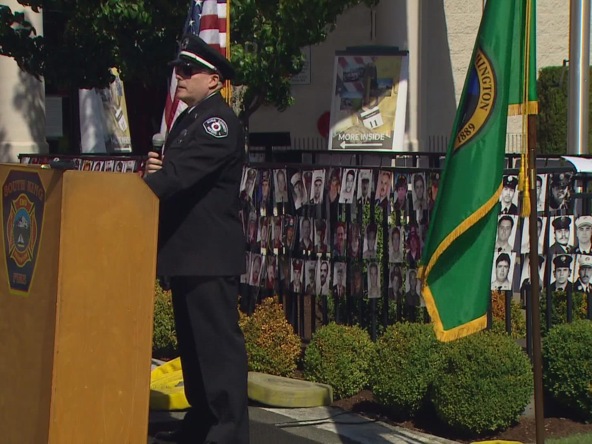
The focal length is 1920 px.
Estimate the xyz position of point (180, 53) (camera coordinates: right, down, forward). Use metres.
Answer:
(-0.55, -0.80, 9.09)

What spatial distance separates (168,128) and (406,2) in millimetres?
14885

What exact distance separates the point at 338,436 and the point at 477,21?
86.0 feet

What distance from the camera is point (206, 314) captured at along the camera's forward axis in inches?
352

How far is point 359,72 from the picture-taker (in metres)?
27.4

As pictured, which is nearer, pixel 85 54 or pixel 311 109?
pixel 85 54

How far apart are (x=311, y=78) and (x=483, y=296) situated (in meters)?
28.5

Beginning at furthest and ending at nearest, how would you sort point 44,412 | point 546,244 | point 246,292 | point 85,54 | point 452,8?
point 452,8
point 85,54
point 246,292
point 546,244
point 44,412

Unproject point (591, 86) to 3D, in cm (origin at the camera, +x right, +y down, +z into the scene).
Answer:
(555, -254, 3606)

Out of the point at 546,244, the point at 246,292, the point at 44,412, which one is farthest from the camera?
the point at 246,292

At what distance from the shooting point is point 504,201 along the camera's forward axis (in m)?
12.0

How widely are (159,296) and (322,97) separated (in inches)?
868

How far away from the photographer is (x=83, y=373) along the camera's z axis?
26.5ft

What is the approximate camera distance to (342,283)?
13533mm

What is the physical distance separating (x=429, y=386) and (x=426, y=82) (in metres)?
24.2

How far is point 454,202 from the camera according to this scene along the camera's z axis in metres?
9.08

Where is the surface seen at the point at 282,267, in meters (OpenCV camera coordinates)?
(-0.10, 0.34, 14.35)

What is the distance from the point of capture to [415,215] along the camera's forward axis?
1262cm

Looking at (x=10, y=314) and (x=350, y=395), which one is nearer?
(x=10, y=314)

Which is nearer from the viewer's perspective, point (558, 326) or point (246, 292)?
point (558, 326)

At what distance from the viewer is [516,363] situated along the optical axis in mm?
11311

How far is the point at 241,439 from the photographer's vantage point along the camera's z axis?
30.0 ft

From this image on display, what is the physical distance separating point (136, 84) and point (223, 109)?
22.9 metres
